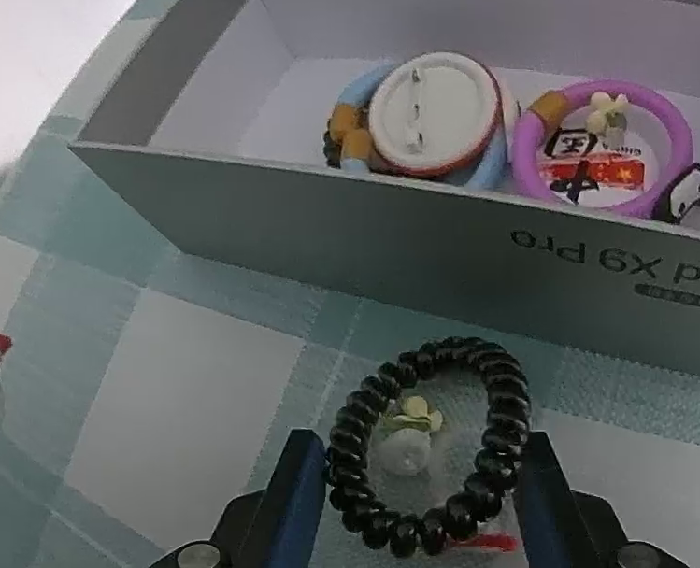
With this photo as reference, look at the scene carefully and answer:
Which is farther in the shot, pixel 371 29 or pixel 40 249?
pixel 40 249

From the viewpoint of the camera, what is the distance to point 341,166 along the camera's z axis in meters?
0.170

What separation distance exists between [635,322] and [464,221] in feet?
0.145

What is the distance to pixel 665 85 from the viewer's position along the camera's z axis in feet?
0.512

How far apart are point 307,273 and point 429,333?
1.55 inches

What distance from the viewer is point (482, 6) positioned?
6.50 inches

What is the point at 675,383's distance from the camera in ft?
0.405

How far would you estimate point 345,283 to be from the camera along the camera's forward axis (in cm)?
16.1

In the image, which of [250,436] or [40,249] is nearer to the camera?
[250,436]

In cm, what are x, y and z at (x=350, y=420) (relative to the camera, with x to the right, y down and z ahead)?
(0.0, 3.1, 13.0)

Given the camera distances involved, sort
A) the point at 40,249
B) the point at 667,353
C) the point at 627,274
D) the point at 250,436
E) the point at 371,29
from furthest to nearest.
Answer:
1. the point at 40,249
2. the point at 371,29
3. the point at 250,436
4. the point at 667,353
5. the point at 627,274

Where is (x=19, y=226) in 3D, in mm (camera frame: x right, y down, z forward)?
(-162, -28, 247)

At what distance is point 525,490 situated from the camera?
0.099 m

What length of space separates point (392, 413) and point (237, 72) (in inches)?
5.37

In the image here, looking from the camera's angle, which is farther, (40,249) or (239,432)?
(40,249)

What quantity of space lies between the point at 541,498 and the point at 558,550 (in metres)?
0.014

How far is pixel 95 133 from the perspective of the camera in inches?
6.06

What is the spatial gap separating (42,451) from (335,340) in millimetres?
120

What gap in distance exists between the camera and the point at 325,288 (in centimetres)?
17.2

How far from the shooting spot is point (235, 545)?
0.082 meters

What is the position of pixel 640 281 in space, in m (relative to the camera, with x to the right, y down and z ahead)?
(0.052, -0.001, 0.095)

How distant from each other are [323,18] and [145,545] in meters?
0.188

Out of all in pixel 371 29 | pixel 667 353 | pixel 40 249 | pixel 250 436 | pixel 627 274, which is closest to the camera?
pixel 627 274
